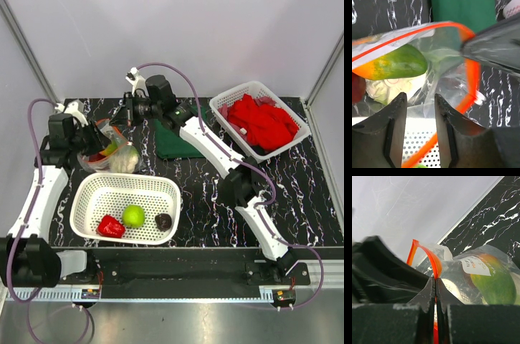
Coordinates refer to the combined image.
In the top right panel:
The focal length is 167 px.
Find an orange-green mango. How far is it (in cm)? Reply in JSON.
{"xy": [395, 63], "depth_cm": 22.7}
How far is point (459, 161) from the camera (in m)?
0.07
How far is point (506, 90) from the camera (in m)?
0.53
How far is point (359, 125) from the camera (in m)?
0.08
